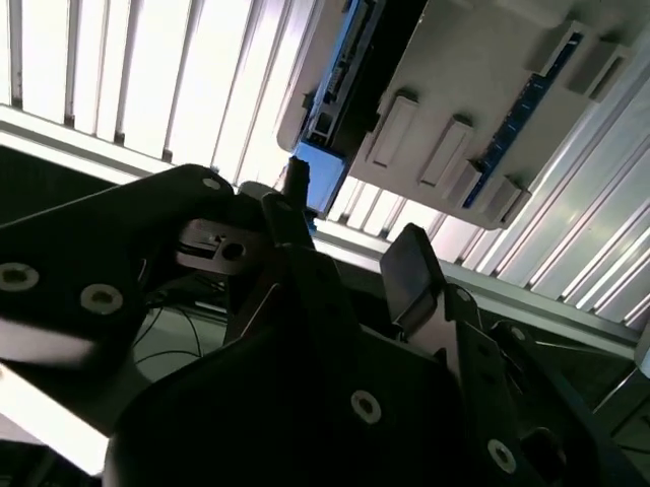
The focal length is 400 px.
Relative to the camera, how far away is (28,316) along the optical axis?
0.192ft

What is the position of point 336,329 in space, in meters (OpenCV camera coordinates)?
(0.002, 0.017, 0.076)

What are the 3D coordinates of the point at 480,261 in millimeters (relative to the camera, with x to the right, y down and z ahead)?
(148, 19, 378)

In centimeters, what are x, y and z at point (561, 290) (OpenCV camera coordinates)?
(23.4, 4.9, 39.3)

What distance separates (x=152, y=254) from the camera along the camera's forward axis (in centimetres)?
8.8

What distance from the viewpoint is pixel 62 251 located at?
7.0cm

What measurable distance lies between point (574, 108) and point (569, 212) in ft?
0.312

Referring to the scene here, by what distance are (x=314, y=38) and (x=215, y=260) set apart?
0.227m

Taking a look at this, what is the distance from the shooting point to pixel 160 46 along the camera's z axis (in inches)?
11.36

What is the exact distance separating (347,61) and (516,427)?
0.131 metres

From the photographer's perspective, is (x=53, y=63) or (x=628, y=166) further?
(x=628, y=166)

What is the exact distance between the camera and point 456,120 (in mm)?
296

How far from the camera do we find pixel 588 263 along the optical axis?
37.5cm

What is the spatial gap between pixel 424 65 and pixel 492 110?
0.063 meters

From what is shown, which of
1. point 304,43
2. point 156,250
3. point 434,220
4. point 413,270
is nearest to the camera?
point 156,250

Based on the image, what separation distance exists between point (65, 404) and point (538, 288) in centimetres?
41.6

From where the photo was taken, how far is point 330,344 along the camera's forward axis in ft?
0.238

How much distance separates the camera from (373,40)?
0.478 feet

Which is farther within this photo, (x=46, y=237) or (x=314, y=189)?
(x=314, y=189)

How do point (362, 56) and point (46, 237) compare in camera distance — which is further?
point (362, 56)

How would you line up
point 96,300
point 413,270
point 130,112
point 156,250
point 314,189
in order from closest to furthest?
point 96,300
point 156,250
point 413,270
point 314,189
point 130,112

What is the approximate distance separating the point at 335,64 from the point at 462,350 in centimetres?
11.8

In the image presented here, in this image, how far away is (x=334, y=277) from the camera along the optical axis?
90 mm
